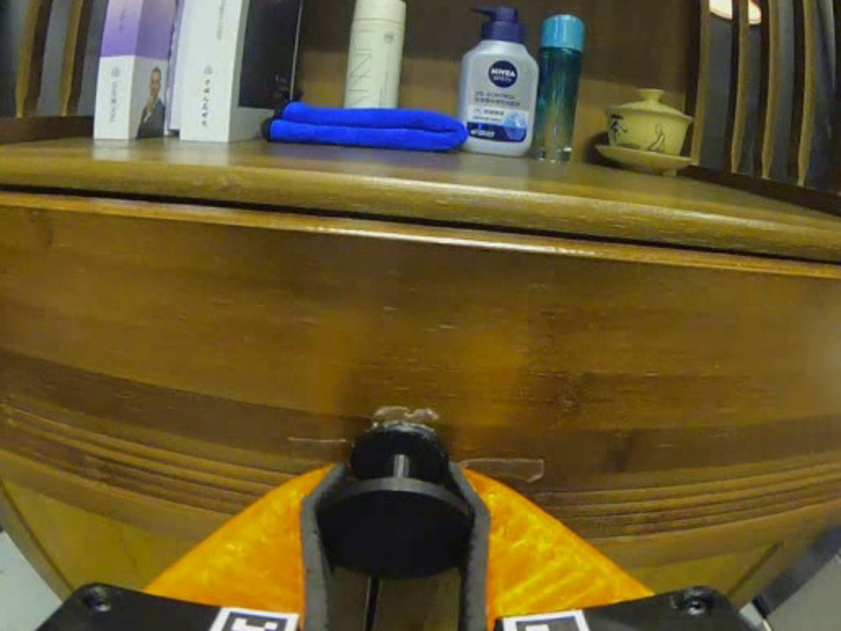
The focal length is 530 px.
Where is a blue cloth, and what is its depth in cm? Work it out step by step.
Pixel: (401, 129)
Endpoints: (269, 121), (466, 132)
Size in the image = √((466 - 269)² + (132 - 121)²) = 197 px
Actual size ≈ 13.3 cm
Distance from the camera = focal length · actual size / size in the image = 530 · 13.3 / 197 = 35.8 cm
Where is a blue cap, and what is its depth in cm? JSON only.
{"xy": [561, 26], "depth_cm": 37.4}
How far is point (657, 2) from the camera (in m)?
0.449
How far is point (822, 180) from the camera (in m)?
0.277
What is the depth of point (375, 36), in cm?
37.3
